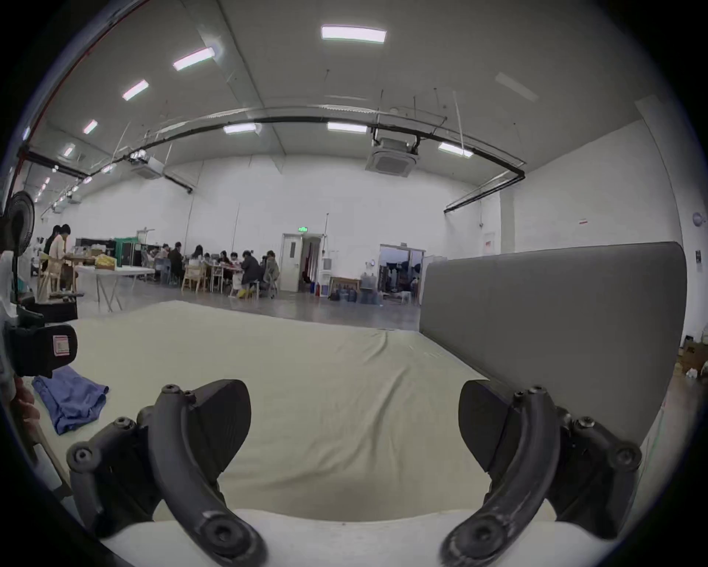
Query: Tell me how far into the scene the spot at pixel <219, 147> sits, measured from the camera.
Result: 227.1 in
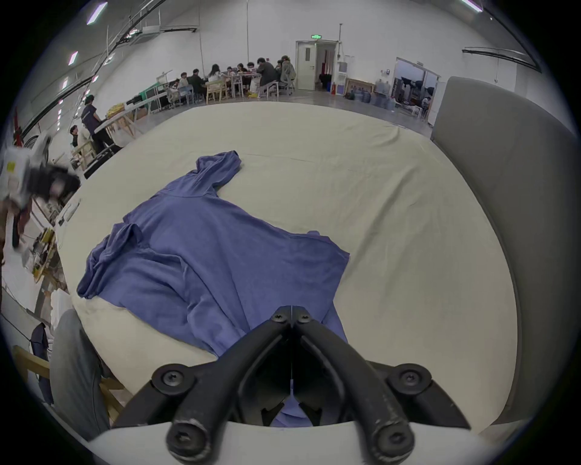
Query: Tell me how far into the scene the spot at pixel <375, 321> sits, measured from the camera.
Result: 7.6 in
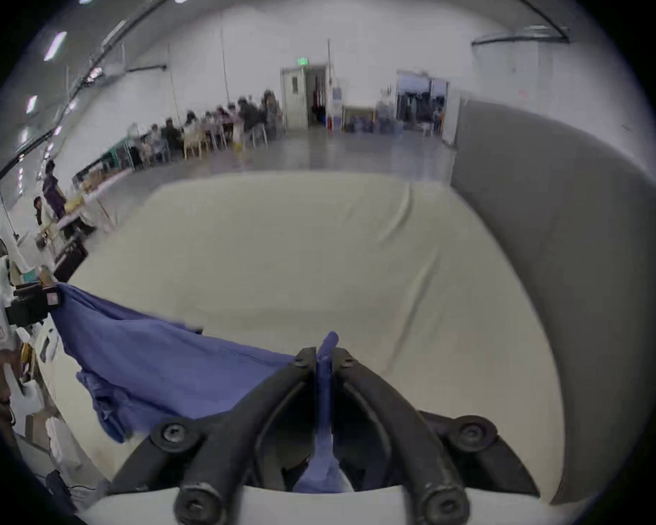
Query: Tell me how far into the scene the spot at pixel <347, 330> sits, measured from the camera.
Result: 16.0 in
